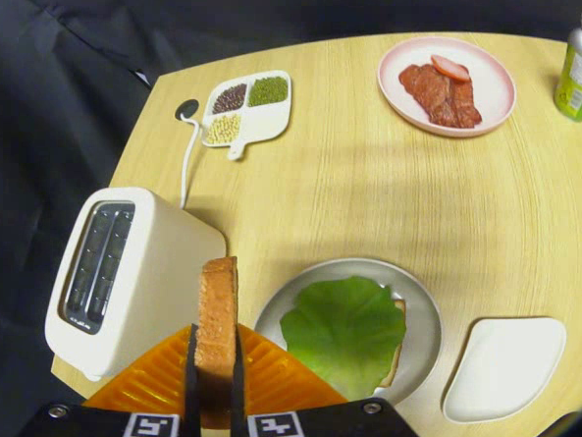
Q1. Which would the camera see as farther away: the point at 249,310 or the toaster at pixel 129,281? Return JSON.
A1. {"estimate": "point at 249,310"}

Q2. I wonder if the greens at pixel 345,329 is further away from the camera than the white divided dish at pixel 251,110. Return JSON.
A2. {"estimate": false}

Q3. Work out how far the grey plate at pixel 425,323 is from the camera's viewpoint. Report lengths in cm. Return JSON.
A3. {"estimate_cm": 28.6}

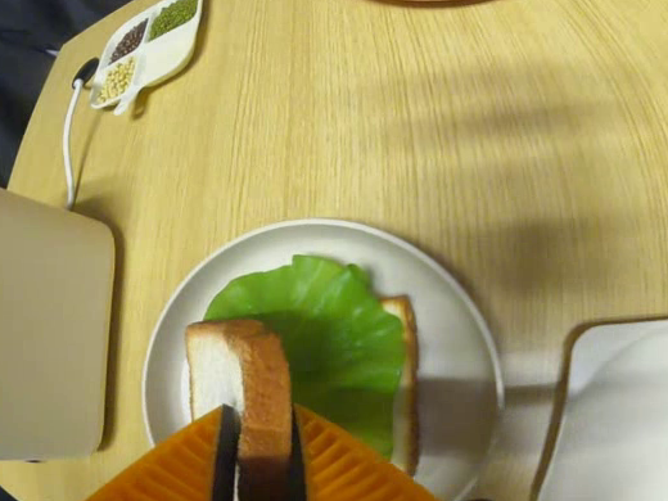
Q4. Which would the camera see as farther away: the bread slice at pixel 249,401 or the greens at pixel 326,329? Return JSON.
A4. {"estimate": "greens"}

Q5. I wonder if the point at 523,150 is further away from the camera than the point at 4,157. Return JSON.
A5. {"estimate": false}

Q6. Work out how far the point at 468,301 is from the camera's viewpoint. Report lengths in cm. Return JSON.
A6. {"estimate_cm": 17.4}

